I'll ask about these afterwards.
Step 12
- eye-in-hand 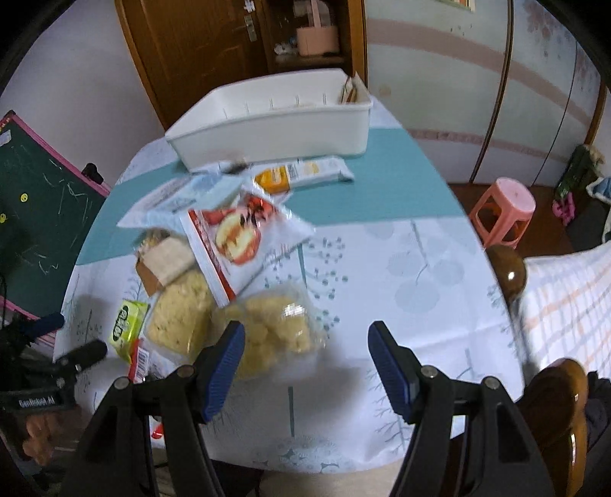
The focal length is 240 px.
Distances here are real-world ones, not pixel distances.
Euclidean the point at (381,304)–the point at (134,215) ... 281 mm.
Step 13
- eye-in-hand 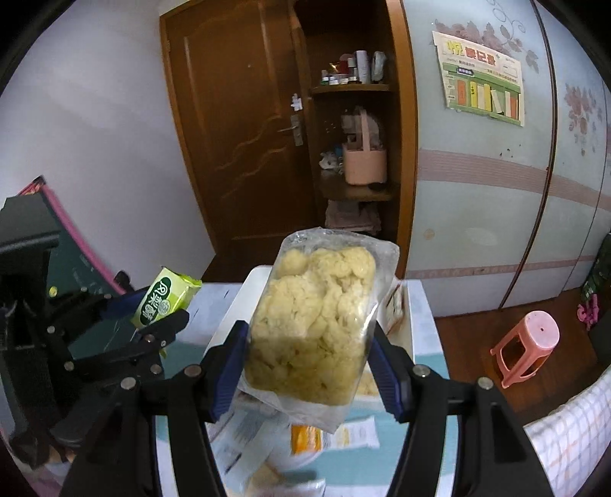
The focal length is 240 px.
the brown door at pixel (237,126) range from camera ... 1212 mm.
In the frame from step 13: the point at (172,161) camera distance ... 1220 mm.
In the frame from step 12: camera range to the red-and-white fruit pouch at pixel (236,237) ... 178 mm.
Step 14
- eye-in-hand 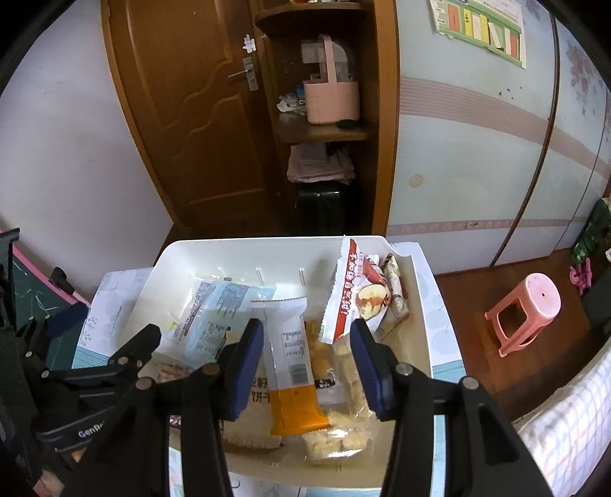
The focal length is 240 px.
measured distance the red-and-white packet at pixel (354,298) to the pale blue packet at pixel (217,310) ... 160 mm.
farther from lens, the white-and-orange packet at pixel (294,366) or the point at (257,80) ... The point at (257,80).
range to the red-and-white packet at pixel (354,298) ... 196 mm.
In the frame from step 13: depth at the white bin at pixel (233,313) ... 406 mm.
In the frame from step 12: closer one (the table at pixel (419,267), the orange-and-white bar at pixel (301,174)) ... The table.
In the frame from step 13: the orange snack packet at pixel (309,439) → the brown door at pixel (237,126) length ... 1505 mm.
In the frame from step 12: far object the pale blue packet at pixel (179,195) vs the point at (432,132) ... The point at (432,132).
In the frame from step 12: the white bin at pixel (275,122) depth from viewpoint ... 261 mm.
